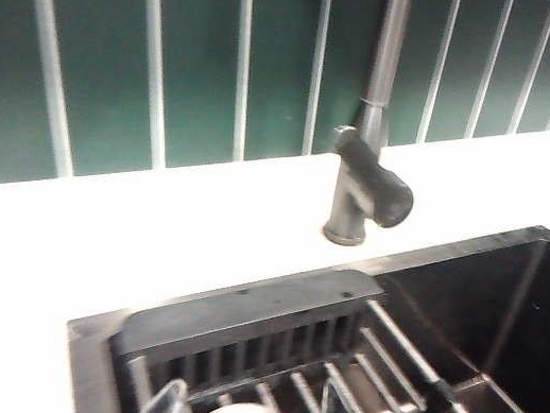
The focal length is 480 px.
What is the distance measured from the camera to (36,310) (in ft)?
1.194

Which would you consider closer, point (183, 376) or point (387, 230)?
point (183, 376)

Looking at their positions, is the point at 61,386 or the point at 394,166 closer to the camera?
the point at 61,386

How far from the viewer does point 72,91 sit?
395 millimetres

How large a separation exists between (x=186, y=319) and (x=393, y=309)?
210 mm

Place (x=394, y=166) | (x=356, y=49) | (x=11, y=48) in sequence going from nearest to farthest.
(x=11, y=48) → (x=356, y=49) → (x=394, y=166)

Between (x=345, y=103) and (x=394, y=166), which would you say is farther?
(x=394, y=166)

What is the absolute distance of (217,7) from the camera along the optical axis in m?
0.406

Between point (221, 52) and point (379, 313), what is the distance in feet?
0.860

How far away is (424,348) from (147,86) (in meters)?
0.387

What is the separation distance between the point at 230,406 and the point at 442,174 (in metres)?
0.382

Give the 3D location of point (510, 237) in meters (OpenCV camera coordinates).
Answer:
(0.254, 0.033, 0.510)

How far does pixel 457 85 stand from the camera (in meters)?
0.554

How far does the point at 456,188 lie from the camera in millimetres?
613

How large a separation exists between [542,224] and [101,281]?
475mm

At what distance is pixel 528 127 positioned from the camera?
2.109ft

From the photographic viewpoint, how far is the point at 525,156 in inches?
25.22

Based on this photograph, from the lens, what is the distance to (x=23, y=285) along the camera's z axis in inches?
15.25

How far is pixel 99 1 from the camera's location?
1.219 ft

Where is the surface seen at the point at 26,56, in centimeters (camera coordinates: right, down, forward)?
(-18.4, -11.1, 37.0)

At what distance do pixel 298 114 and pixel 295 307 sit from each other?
0.204m

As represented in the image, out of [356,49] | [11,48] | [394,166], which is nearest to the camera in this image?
[11,48]

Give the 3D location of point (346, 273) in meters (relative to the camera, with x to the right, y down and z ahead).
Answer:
(0.063, 0.059, 0.423)
